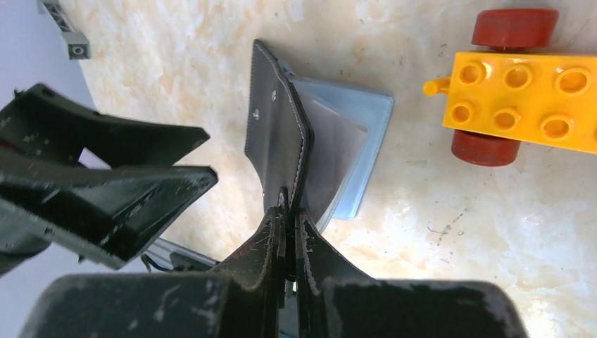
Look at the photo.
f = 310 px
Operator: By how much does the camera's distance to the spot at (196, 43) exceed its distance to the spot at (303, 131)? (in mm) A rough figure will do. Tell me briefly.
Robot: 167 millimeters more distance.
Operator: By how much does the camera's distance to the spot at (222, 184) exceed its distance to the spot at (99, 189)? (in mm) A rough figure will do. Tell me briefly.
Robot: 175 millimeters more distance.
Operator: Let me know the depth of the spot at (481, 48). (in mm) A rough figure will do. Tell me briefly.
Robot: Roughly 138 millimeters.
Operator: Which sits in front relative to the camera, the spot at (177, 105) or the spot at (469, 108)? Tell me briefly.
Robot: The spot at (469, 108).
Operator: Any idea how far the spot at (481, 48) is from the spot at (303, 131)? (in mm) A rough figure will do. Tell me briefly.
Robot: 92 millimeters or so.
